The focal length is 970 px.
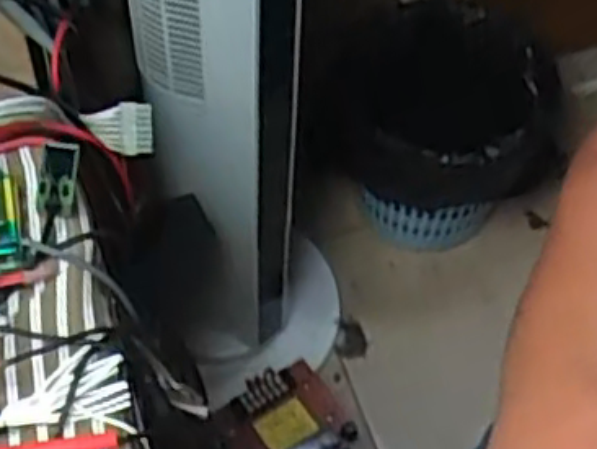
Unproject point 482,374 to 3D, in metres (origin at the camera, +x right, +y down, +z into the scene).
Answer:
(0.218, 0.179, 1.161)

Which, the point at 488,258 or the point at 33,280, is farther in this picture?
the point at 488,258

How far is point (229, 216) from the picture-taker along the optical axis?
3.021ft

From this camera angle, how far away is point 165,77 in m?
0.81

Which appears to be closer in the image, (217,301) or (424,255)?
(217,301)

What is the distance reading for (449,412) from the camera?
1.14 meters

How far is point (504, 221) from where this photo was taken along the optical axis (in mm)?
1263

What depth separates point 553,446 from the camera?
30.5 centimetres

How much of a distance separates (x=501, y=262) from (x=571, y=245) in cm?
88.5

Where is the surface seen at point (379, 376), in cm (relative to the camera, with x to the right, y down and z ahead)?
(9.7, 18.3, 116.5)

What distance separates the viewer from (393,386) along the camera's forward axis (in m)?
1.16

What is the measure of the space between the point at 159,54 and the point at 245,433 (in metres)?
0.42

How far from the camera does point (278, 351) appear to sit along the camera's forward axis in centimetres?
115.4

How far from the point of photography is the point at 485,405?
3.731ft

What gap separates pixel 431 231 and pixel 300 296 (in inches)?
7.19

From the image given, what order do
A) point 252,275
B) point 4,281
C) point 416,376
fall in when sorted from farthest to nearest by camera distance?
point 416,376, point 252,275, point 4,281

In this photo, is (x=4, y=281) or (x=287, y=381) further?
(x=287, y=381)

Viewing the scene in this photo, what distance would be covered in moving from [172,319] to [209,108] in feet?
0.89

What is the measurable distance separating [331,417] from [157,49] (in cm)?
42.4

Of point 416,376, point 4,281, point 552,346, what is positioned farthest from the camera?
point 416,376

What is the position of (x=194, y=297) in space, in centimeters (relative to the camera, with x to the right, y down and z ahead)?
(-10.7, 7.6, 99.4)

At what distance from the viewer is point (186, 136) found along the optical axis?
83.7 centimetres

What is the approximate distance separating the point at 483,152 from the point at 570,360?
2.407 feet
